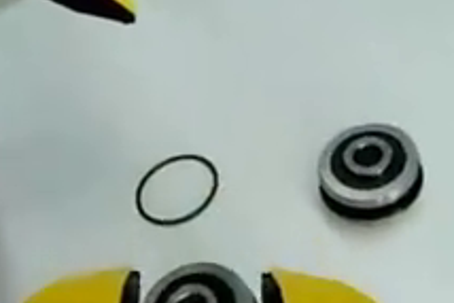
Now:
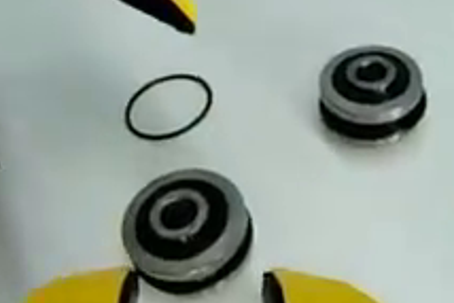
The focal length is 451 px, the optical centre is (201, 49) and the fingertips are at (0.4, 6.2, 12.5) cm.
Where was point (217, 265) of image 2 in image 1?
out of view
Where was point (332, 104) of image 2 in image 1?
[331, 191]
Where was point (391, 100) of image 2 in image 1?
[388, 183]
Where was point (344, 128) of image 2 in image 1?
[344, 211]
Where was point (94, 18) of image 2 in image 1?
[99, 88]
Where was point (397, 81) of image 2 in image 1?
[394, 163]
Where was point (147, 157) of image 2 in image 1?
[157, 240]
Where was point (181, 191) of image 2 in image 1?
[192, 286]
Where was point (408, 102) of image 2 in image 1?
[405, 182]
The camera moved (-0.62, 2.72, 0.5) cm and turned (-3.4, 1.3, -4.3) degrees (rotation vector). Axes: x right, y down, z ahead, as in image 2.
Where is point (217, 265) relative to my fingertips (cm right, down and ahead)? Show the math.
In image 1: out of view, so can't triangulate
Depth ≈ 12.2 cm
Right of the camera ≈ 0.5 cm
Down from the camera ≈ 6.4 cm
Offset = (right, down, depth) − fingertips = (0.5, 6.4, 12.2) − (0.4, 6.2, 12.5) = (0.1, 0.2, -0.3) cm
Is that point where the fingertips would close? yes
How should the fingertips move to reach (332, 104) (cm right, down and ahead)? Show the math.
In image 1: (331, 191)
Lens distortion: too large to triangulate
Depth ≈ 16.2 cm
Right of the camera ≈ 4.9 cm
Down from the camera ≈ 2.1 cm
Offset = (right, down, depth) − fingertips = (4.9, 2.1, 16.2) − (0.4, 6.2, 12.5) = (4.5, -4.1, 3.7) cm
Is that point where the fingertips would close? no
